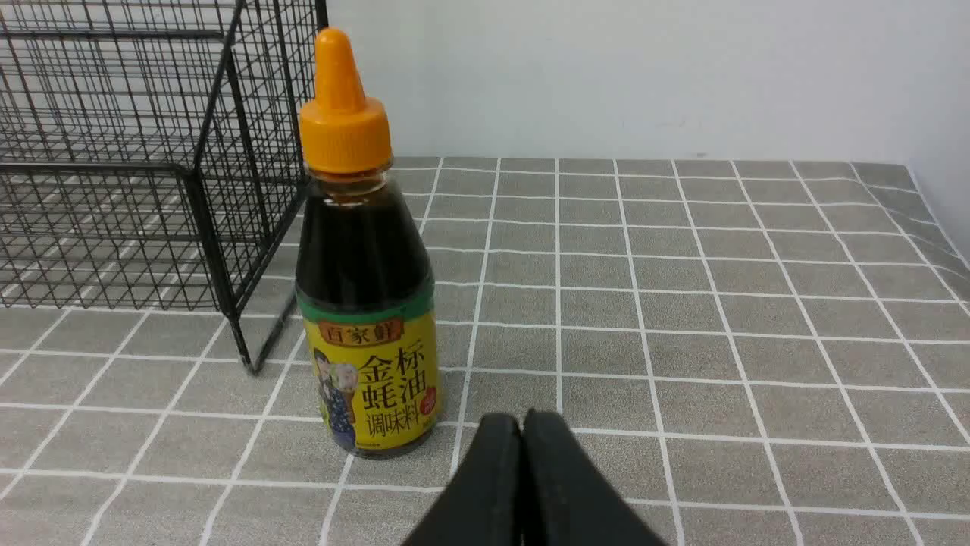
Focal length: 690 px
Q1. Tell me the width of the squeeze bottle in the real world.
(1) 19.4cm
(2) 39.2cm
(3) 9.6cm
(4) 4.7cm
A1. 4

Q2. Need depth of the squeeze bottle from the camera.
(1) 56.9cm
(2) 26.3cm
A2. 2

